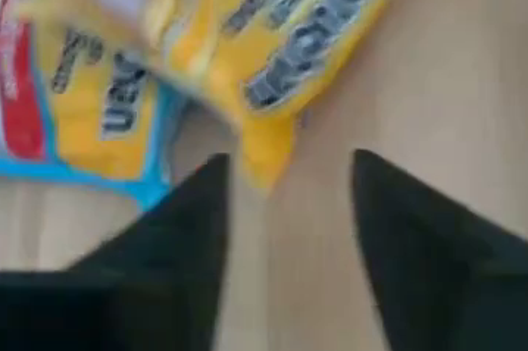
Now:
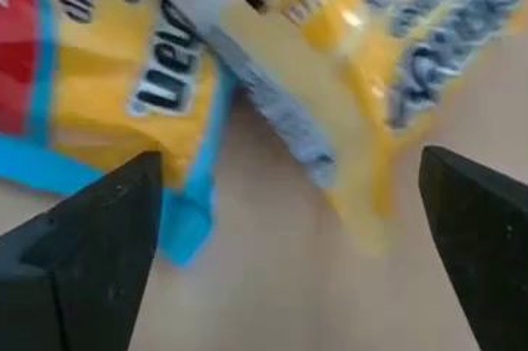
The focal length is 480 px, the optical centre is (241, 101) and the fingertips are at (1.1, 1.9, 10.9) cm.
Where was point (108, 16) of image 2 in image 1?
[78, 82]
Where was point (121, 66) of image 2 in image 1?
[89, 112]
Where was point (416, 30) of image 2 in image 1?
[297, 13]
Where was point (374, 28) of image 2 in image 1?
[249, 31]
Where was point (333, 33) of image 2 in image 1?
[187, 62]
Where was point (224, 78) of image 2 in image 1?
[162, 96]
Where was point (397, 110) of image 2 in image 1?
[274, 90]
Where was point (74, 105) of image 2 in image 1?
[68, 142]
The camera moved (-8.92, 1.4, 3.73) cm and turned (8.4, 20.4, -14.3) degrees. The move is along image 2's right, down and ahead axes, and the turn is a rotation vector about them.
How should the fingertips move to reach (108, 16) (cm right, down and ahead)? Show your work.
Match in image 1: (78, 82)
Lens distortion: small
With the camera's turn undone = (78, 82) rotated by (-8.4, -20.4, 14.3) degrees = (-144, 83)
Parallax in x = -144 - 108 = -252 px
Pixels from centre = -144 - 241 = -385 px
Depth = (focal length · move right - pixels from centre · move ahead) / parallax = (480 · (-8.92) - (-385) · 3.73) / (-252) = (-4281.6 - (-1436.05)) / (-252) = -2845.55 / (-252) = 11.3 cm
Right of the camera = (x - centre x) · depth / focal length = (108 - 241) · 11.3 / 480 = -3.1 cm
Down from the camera = (y - centre y) · depth / focal length = (16 - 101) · 11.3 / 480 = -2.0 cm
Offset = (right, down, depth) - fingertips = (-3.1, -2.0, 11.3) - (1.1, 1.9, 10.9) = (-4.2, -3.9, 0.4) cm
Between the fingers? no
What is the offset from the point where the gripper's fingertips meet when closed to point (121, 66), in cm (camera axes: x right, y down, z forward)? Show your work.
Match in image 1: (89, 112)
Lens distortion: small
With the camera's turn undone = (89, 112) rotated by (-8.4, -20.4, 14.3) degrees = (-142, 122)
Parallax in x = -142 - 121 = -263 px
Pixels from centre = -142 - 241 = -383 px
Depth = (focal length · move right - pixels from centre · move ahead) / parallax = (480 · (-8.92) - (-383) · 3.73) / (-263) = (-4281.6 - (-1428.59)) / (-263) = -2853.01 / (-263) = 10.8 cm
Right of the camera = (x - centre x) · depth / focal length = (121 - 241) · 10.8 / 480 = -2.7 cm
Down from the camera = (y - centre y) · depth / focal length = (66 - 101) · 10.8 / 480 = -0.8 cm
Offset = (right, down, depth) - fingertips = (-2.7, -0.8, 10.8) - (1.1, 1.9, 10.9) = (-3.8, -2.7, -0.1) cm
Between the fingers? no
